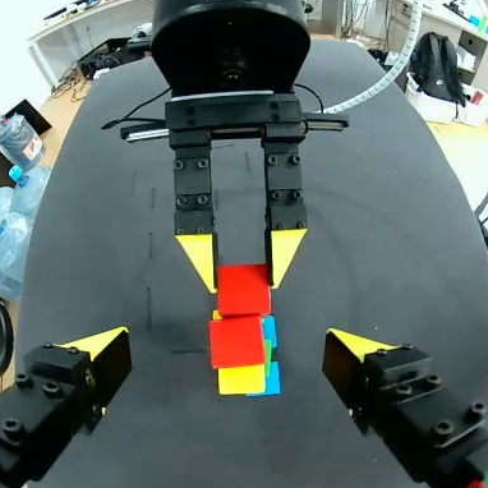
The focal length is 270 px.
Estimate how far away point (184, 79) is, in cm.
12.6
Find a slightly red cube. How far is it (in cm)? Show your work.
Location: (243, 286)
Edge pixels: (217, 291), (270, 291)
Span in the image = 270 - 217 = 53 px
Physical span ≈ 3.2 cm
Depth = focal length · physical span / span in the image = 270 · 3.2 / 53 = 16.3 cm
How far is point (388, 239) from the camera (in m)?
0.281
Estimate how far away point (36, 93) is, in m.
1.904
